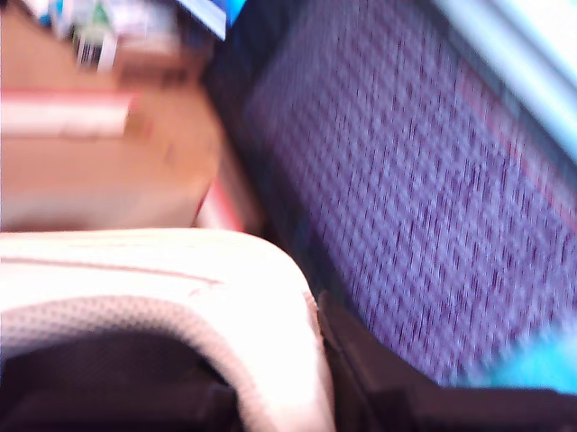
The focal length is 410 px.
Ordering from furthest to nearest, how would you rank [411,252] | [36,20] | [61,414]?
1. [36,20]
2. [411,252]
3. [61,414]

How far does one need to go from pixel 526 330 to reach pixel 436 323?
64mm

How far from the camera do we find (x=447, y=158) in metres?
0.318

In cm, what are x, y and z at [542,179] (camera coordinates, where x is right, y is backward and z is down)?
(16.5, -27.4, -2.4)

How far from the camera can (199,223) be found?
43.9cm

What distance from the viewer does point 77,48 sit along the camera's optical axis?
59.9cm

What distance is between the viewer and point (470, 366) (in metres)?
0.309

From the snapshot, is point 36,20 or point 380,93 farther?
point 36,20

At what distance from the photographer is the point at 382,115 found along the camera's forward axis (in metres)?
0.355

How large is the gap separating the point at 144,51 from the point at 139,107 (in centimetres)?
8.5

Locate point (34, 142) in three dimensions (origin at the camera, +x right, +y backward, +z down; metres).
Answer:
(-0.286, -0.456, -0.082)

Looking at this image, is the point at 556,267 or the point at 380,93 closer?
the point at 556,267

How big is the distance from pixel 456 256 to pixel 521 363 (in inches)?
3.28

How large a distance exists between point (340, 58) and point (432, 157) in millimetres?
133

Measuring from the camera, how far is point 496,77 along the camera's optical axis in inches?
11.44

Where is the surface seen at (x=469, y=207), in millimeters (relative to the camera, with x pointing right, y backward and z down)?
(131, -308, -7)

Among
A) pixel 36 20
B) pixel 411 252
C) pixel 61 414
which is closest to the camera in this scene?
pixel 61 414

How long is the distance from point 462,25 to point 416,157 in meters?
0.101

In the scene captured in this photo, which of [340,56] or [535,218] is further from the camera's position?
[340,56]

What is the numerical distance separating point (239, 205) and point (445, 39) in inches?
10.33

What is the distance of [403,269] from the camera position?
347 mm

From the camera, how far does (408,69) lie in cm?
33.5

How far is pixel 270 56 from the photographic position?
44.6cm
